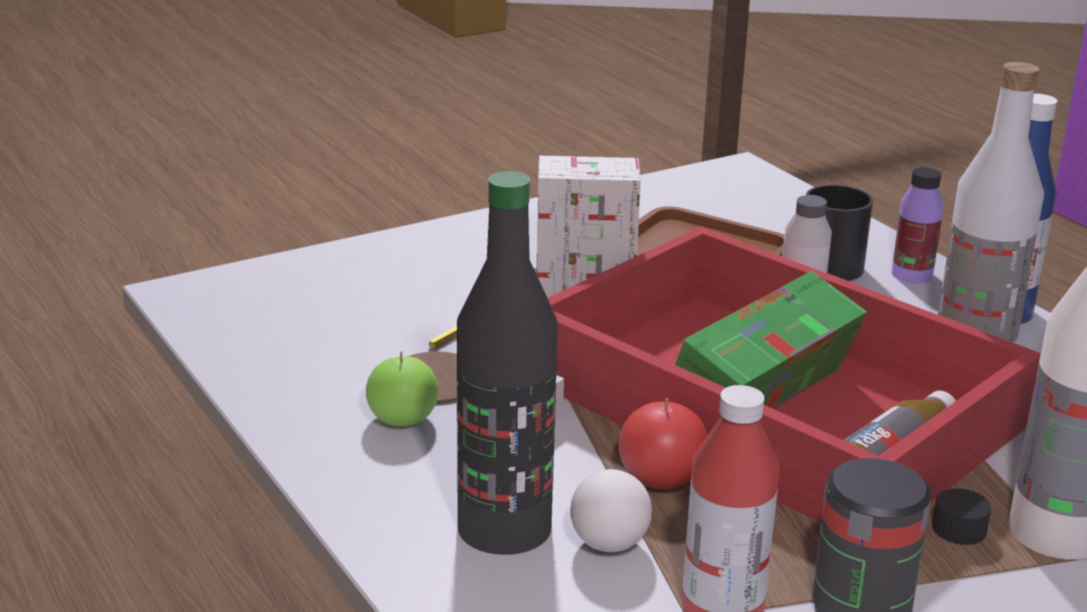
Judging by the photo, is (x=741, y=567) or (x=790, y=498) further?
(x=790, y=498)

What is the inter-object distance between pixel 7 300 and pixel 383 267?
4.955 ft

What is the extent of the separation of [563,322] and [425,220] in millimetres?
1924

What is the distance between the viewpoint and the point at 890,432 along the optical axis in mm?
1286

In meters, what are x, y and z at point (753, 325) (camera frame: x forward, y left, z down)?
(1.375, -0.186, 0.017)

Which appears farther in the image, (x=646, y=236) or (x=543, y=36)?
(x=543, y=36)

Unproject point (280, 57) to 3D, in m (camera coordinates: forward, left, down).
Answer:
(4.241, 0.719, -0.681)

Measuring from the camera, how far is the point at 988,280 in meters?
1.416

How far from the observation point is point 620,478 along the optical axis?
1197mm

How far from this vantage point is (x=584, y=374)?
4.581 feet

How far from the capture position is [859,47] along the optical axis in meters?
4.432

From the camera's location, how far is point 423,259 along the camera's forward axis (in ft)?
5.532

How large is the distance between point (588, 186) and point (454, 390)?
24.0 cm

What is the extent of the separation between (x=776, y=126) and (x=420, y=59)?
40.44 inches

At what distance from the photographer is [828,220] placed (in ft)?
5.335

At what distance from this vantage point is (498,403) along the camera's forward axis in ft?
3.771

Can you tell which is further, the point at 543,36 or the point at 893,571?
the point at 543,36
